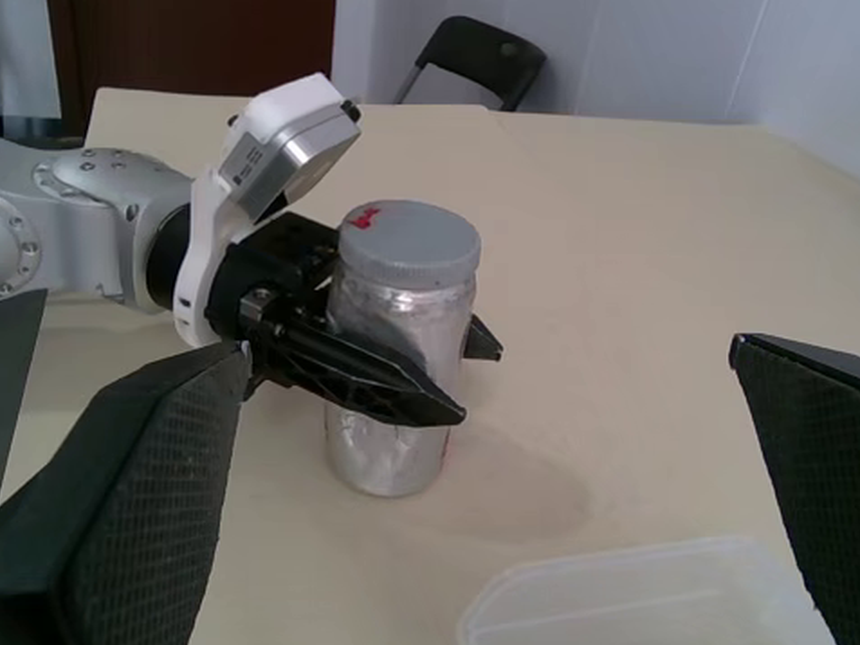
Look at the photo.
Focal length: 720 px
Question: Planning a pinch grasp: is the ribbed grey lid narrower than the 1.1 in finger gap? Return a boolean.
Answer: false

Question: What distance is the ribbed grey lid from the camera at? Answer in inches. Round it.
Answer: 9 in

